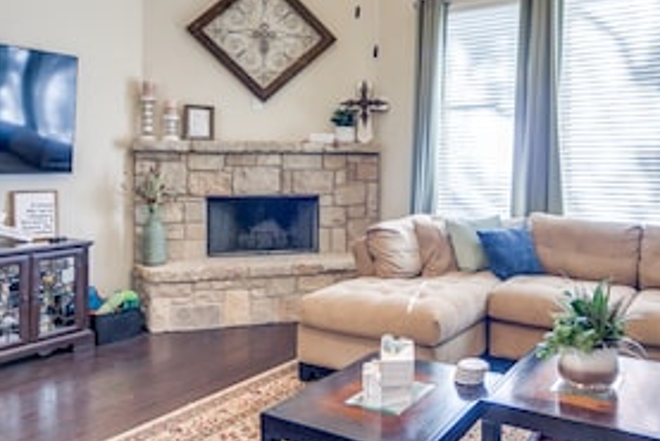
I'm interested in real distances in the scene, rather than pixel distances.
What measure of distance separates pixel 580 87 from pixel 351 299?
2.26 m

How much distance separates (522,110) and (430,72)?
915mm

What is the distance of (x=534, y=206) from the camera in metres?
3.90

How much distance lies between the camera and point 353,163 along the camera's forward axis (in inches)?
197

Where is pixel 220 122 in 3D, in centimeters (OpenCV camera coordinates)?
(-80, -81, 479)

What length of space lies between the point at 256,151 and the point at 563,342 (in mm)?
3342

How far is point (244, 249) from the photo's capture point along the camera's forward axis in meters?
5.00

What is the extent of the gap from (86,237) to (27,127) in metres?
0.86

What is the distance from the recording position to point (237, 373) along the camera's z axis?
3533mm

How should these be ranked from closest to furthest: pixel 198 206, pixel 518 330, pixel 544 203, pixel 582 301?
pixel 582 301
pixel 518 330
pixel 544 203
pixel 198 206

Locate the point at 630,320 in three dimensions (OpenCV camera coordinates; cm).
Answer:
(152, 51, 262)

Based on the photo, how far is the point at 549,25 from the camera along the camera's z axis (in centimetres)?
372

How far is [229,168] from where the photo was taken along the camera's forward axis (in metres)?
4.77

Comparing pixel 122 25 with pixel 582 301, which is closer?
pixel 582 301

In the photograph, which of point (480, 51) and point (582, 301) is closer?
point (582, 301)

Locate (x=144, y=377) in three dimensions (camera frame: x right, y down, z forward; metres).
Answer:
(-0.95, 0.84, 3.55)

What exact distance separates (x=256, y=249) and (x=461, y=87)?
7.16 ft

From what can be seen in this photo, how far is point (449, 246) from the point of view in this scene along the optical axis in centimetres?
369

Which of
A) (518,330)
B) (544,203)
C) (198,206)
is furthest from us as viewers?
(198,206)

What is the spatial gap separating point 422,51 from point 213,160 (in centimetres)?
189

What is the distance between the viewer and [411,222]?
3.77 m

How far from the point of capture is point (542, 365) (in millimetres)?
2135

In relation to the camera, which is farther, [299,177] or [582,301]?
[299,177]
